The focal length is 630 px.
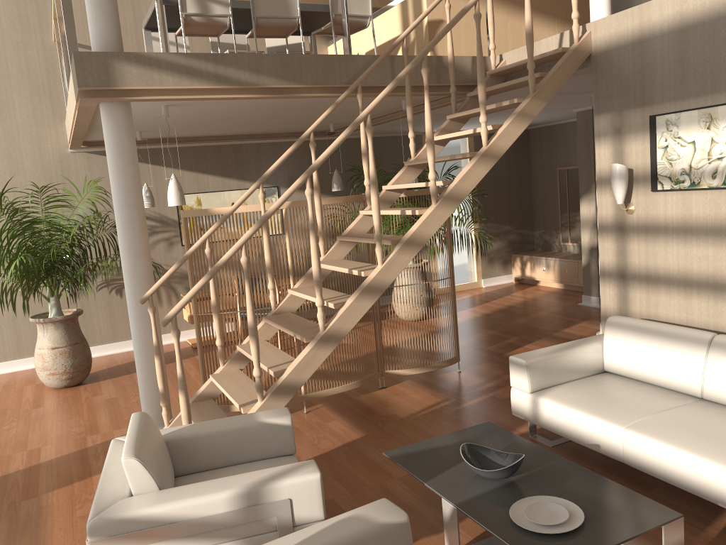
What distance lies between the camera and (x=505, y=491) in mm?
2817

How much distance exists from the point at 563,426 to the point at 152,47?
16.8 ft

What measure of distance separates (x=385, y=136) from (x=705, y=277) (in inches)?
221

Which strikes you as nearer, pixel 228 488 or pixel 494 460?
pixel 228 488

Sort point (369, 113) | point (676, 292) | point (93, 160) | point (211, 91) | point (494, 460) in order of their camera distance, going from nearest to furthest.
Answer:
point (494, 460), point (369, 113), point (676, 292), point (211, 91), point (93, 160)

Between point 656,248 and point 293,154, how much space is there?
519cm

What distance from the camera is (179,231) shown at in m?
7.71

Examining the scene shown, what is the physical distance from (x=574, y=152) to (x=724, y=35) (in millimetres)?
5678

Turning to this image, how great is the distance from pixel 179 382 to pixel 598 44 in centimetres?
354

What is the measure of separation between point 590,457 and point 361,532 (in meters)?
2.15

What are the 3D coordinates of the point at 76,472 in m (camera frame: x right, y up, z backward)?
(-1.89, -1.32, -4.15)

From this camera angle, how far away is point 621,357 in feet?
12.9

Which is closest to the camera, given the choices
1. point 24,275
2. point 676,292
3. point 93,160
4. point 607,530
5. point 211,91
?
point 607,530

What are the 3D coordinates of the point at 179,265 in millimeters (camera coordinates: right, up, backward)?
(-1237, 50, -4228)

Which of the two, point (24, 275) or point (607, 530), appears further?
point (24, 275)

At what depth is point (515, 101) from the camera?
168 inches

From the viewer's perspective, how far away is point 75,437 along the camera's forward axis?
15.8ft

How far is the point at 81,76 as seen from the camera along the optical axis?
3.99m

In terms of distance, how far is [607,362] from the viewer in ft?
13.2

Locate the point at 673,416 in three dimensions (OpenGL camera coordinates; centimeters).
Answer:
(159, -74, -322)

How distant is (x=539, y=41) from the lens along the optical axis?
16.0ft

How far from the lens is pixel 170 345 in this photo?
7.62 metres
